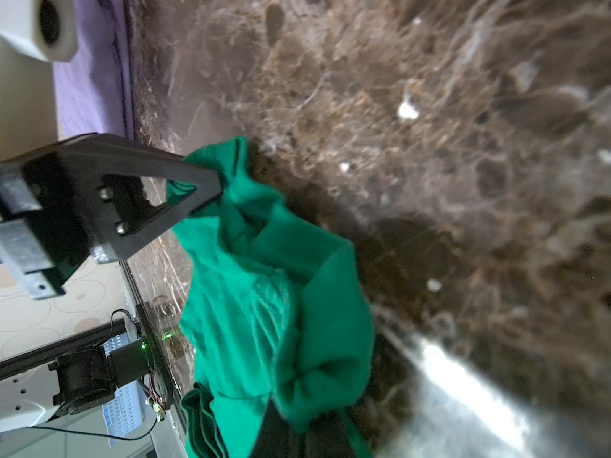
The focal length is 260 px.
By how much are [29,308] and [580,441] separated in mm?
903

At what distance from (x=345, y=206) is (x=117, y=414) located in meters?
0.955

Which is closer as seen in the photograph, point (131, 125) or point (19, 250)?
point (19, 250)

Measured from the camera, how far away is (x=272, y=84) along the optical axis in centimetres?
13.3

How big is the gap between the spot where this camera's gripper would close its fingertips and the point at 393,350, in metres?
0.039

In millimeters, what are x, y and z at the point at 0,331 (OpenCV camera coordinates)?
(-703, 221, 579)

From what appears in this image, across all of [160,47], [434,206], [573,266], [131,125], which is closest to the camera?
[573,266]

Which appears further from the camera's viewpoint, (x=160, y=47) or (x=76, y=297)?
(x=76, y=297)

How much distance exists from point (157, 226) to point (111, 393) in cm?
44.2

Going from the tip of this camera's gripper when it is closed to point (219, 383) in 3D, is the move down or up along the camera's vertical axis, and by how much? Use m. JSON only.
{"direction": "down", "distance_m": 0.061}

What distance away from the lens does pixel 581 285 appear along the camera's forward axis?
0.211ft

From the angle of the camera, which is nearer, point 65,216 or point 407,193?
point 407,193

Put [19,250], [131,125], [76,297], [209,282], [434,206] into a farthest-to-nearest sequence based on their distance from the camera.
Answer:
[76,297], [131,125], [209,282], [19,250], [434,206]

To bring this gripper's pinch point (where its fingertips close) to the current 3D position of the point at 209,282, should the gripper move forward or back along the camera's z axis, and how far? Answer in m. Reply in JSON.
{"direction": "forward", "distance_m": 0.080}

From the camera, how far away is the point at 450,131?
7.9 cm

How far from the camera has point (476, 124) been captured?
0.074 m

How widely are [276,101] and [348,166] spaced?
56 mm

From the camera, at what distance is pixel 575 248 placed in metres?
0.064

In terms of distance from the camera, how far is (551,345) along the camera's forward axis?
7.0cm

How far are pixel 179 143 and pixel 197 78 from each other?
0.226 ft

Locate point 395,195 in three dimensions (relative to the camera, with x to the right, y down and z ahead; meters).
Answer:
(0.033, -0.011, 0.095)

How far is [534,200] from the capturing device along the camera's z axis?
68 mm

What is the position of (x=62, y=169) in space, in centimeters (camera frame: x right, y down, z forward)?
(-12.5, -2.9, 12.9)

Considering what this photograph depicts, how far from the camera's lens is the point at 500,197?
0.239 feet

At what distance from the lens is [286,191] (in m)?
0.139

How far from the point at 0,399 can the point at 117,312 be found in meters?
0.403

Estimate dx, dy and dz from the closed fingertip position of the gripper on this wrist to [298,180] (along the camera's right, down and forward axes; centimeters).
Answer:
(-0.2, -7.3, 3.5)
